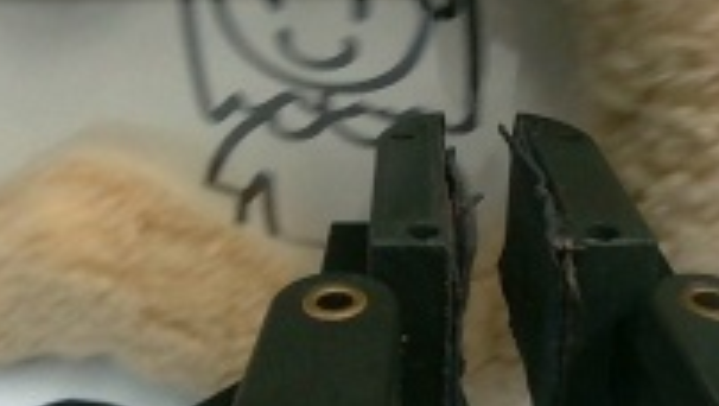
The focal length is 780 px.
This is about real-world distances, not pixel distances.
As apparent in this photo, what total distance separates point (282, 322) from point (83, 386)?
10.7 cm

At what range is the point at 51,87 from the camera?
12.8 cm

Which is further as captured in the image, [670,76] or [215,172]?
[215,172]

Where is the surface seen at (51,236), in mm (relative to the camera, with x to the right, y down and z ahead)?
(-51, 5, 132)

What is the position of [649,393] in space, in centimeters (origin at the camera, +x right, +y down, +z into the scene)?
(2.7, 1.8, 7.2)

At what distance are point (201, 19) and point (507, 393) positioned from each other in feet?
0.228

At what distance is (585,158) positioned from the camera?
0.274 feet

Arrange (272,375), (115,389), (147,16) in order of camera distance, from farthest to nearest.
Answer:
(115,389), (147,16), (272,375)

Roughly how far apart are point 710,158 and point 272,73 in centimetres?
6.3

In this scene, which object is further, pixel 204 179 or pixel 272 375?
pixel 204 179

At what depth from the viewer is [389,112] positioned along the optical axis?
10.7 centimetres

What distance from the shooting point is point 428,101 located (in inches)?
4.09

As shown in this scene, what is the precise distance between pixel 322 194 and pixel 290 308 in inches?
1.91

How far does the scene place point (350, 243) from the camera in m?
0.093

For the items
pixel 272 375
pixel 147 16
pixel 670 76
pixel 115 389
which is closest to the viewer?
pixel 272 375

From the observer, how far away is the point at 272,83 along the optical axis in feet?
0.388

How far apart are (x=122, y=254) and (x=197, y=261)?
0.040 ft

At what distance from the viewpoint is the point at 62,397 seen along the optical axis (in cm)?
16.0

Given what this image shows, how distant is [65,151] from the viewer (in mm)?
135

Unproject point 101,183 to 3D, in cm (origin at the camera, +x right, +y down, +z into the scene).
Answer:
(-4.3, -0.3, 13.2)

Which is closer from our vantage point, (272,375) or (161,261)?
(272,375)

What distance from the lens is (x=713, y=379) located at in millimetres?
61
